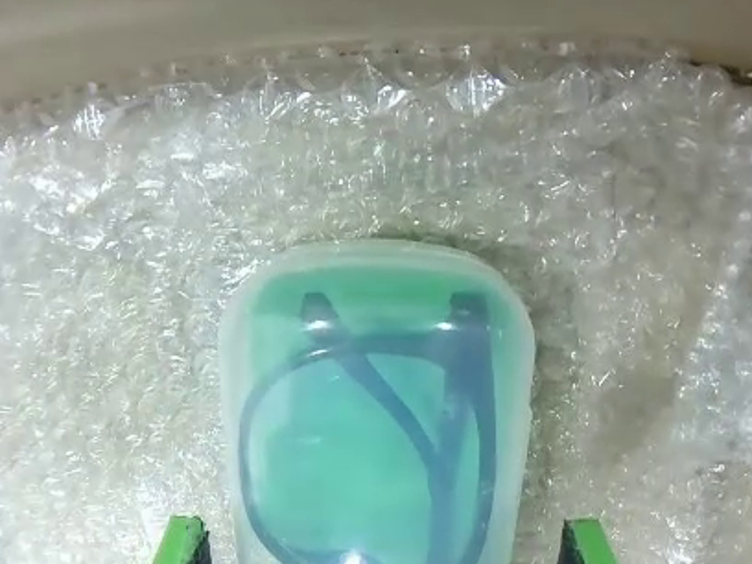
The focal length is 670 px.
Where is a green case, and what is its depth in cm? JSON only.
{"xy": [371, 472], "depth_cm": 12.7}
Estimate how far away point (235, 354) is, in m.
0.130
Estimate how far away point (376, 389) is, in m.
0.122
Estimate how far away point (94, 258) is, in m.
0.142
